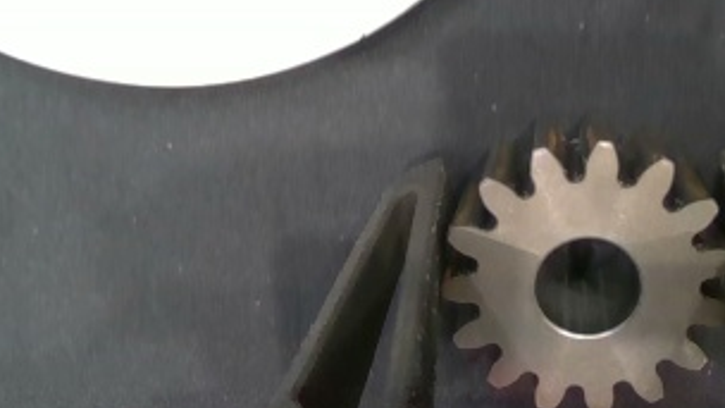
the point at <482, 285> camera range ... 4.5 inches.
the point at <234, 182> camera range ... 5.5 inches.
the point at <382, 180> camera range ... 5.3 inches.
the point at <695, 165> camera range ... 4.7 inches.
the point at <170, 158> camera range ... 5.6 inches.
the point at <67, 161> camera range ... 5.8 inches.
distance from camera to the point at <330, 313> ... 3.6 inches.
